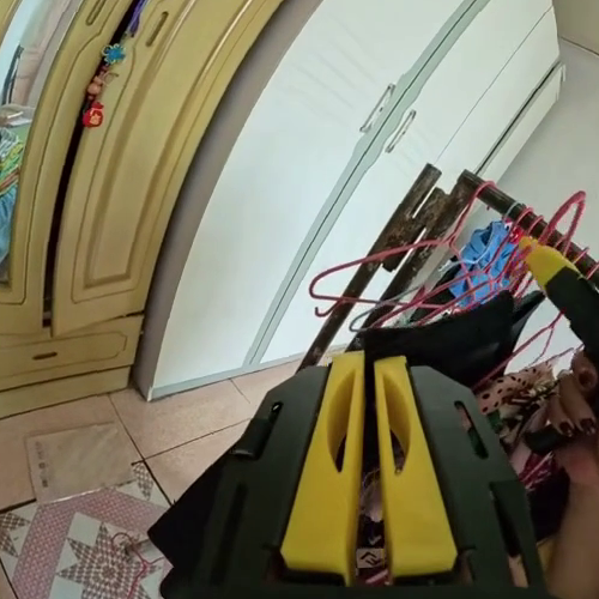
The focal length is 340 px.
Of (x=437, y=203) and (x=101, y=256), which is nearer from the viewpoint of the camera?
(x=437, y=203)

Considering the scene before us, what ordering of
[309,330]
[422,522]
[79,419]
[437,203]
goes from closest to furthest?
[422,522], [437,203], [79,419], [309,330]

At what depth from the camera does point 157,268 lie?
150.1 cm

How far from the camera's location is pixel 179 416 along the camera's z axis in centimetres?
173.5

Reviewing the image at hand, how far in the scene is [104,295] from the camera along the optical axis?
1.306 metres

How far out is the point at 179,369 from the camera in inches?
68.79

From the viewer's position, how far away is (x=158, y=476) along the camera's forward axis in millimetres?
1396

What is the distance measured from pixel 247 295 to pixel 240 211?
497mm

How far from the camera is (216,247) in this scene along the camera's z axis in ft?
4.837

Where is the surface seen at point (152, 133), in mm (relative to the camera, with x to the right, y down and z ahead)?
(-521, -582, 1084)

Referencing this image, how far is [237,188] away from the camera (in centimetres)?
137.0

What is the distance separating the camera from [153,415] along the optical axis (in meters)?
1.664

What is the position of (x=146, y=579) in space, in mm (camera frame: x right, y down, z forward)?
(-678, 1033, 978)

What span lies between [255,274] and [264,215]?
12.99 inches

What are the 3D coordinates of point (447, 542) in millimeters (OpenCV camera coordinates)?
(28, 48, 51)

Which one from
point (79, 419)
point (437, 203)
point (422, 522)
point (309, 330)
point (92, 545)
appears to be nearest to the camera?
point (422, 522)

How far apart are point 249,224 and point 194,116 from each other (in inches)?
20.95

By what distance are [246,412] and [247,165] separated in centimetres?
135.2

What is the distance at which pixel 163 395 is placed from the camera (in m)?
1.780

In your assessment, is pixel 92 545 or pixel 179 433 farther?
pixel 179 433

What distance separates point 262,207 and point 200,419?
1151 mm

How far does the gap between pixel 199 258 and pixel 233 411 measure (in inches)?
37.74

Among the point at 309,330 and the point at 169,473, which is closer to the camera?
the point at 169,473
